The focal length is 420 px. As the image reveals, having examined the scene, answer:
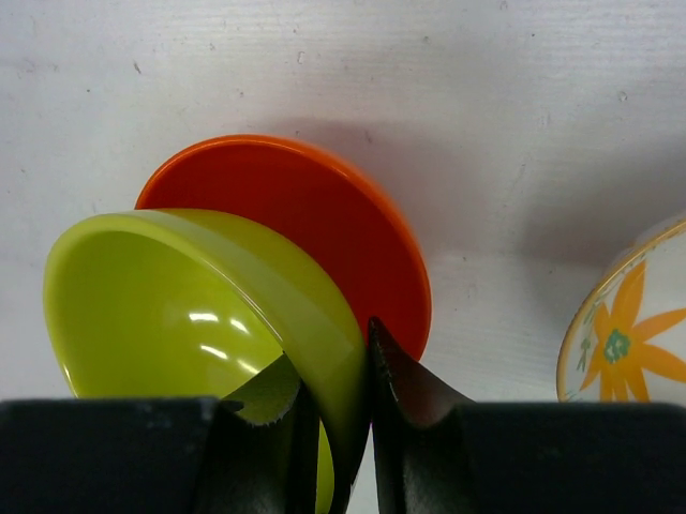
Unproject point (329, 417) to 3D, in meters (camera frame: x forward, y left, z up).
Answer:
(0.095, 0.005, -0.035)

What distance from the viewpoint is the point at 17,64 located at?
192 mm

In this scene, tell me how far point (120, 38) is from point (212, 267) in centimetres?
13.8

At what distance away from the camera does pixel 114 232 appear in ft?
0.421

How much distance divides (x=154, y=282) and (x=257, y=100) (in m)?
0.082

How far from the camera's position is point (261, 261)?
4.15 inches

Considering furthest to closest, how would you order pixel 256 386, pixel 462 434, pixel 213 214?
pixel 213 214
pixel 256 386
pixel 462 434

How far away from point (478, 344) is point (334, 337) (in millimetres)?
110

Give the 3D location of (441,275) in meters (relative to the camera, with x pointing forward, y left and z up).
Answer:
(0.185, -0.039, -0.005)

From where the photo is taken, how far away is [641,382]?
0.166 metres

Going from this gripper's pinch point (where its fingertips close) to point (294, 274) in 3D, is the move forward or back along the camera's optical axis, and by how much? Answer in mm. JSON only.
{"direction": "back", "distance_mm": 39}

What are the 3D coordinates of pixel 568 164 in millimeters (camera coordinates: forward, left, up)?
(151, -78, 36)

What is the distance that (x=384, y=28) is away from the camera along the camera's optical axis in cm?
14.7

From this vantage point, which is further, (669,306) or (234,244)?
(669,306)

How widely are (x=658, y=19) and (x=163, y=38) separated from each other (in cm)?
17.5

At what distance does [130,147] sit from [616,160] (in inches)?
8.04

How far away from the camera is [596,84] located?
0.454 feet

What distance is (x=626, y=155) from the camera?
5.73 inches

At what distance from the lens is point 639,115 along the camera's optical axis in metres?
0.139

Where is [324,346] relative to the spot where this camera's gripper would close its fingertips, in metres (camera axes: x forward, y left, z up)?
(-0.047, 0.005, -0.002)

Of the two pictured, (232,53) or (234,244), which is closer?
(234,244)

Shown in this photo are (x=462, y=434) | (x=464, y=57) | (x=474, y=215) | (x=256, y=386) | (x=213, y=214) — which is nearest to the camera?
(x=462, y=434)

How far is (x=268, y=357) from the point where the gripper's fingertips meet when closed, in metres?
0.042

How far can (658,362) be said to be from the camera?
0.166 meters

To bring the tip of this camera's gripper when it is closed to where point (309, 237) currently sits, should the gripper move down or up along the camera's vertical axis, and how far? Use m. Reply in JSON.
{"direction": "up", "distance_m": 0.028}

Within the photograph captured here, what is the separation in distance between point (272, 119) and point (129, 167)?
0.081m

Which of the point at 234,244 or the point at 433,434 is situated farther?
the point at 234,244
